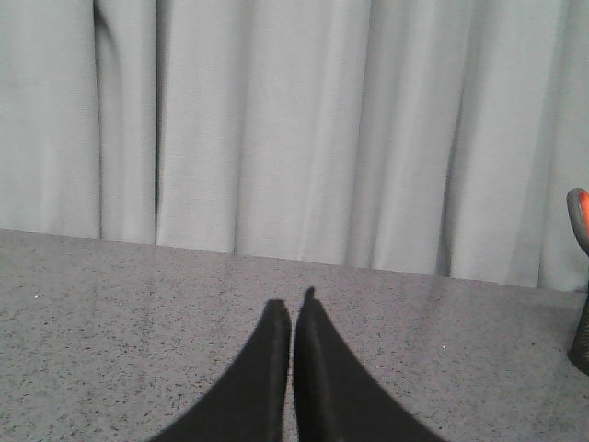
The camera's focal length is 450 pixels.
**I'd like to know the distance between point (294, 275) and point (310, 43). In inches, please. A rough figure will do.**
Approximately 12 inches

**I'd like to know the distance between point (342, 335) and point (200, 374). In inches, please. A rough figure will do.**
Approximately 6 inches

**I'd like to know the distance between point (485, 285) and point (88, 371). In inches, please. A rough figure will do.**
Approximately 20 inches

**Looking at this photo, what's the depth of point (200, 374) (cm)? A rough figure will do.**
Approximately 37 centimetres

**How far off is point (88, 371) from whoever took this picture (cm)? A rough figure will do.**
Approximately 35 centimetres

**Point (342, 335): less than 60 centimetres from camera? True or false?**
True

